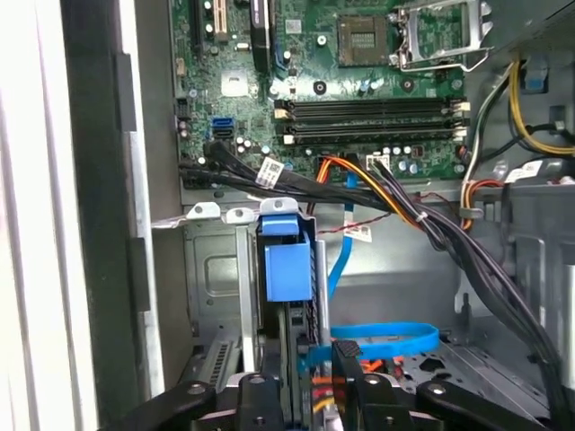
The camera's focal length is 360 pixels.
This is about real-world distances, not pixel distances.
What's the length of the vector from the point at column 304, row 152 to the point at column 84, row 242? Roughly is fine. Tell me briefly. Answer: 19 cm or so.
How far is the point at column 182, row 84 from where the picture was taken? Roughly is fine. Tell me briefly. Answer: Approximately 29 cm.
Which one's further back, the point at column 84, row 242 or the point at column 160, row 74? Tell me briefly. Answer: The point at column 160, row 74, by depth.
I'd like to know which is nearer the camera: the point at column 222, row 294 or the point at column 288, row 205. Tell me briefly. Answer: The point at column 288, row 205 is nearer the lens.
